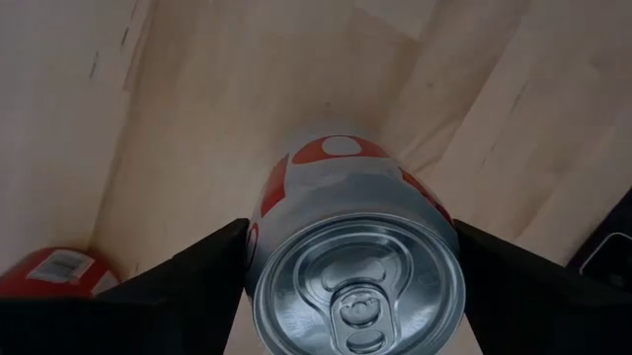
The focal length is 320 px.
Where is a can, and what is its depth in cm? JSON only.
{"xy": [356, 285], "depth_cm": 8.4}
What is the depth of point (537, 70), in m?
0.197
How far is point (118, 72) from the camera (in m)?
0.169
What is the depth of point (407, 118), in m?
0.198
